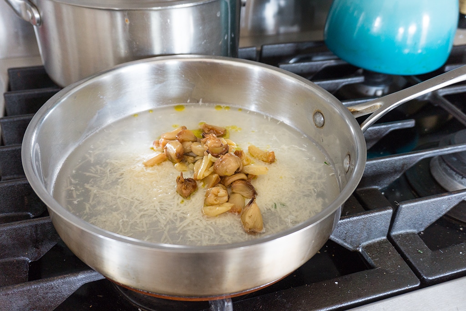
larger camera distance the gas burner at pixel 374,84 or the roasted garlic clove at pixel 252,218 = The gas burner.
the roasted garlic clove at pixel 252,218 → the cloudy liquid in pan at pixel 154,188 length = 3.8 inches.
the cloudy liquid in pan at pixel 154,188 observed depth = 21.8 inches.
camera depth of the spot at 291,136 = 24.9 inches.
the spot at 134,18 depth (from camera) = 22.5 inches.
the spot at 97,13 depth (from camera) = 22.3 inches.
